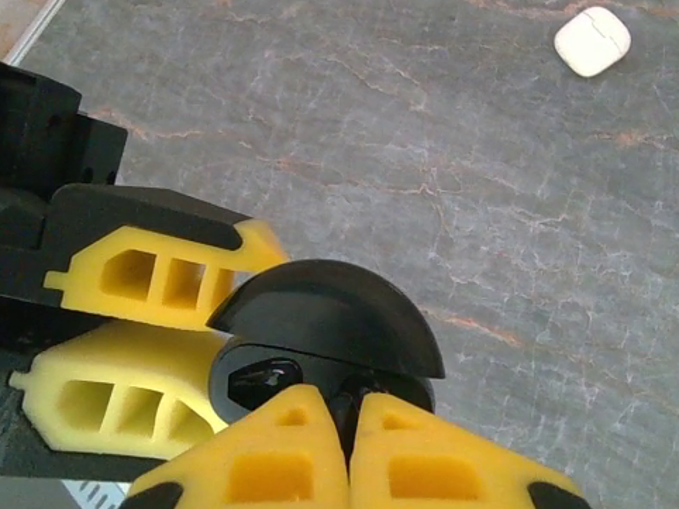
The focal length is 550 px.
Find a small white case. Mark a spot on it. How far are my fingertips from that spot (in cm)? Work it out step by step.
Where the fingertips would meet: pixel (354, 421), depth ≈ 9.3 cm
Small white case: pixel (593, 38), depth ≈ 39.7 cm
Forward = object depth - fingertip depth = 39.7 - 9.3 = 30.4 cm
Right of the fingertips ≈ 17.5 cm
Down from the fingertips ≈ -16.2 cm
Total distance = √(forward² + right² + down²) = √(30.4² + 17.5² + (-16.2)²) = 38.6 cm
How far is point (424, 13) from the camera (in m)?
0.46
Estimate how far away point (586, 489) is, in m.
0.37
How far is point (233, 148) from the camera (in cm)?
49.4
